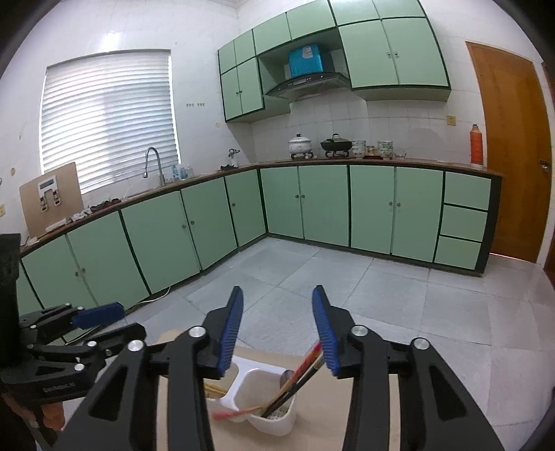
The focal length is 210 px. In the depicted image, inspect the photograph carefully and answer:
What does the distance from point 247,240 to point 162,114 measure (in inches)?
63.53

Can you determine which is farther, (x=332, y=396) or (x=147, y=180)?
(x=147, y=180)

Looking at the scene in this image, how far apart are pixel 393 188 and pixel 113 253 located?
202.1 cm

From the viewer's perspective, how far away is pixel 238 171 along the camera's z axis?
1908mm

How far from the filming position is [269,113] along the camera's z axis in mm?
2165

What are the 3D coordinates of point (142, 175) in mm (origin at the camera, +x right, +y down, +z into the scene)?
(-1281, -570, 1657)

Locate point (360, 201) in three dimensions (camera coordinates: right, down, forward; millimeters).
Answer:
(647, -268, 1558)

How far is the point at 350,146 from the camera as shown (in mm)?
1684

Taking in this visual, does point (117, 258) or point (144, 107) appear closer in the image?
point (117, 258)

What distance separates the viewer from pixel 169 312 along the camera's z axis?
4.231 ft

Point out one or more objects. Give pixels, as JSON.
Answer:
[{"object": "spoon", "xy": [286, 376]}]

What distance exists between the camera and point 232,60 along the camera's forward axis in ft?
5.939

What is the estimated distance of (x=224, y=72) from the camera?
195.5 centimetres

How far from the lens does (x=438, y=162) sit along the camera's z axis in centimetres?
117.1

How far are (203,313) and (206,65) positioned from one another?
2650 mm

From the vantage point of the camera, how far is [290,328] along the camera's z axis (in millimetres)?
1098

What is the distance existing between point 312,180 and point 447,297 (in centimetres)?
141.1

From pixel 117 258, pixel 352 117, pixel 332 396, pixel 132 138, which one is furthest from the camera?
pixel 352 117
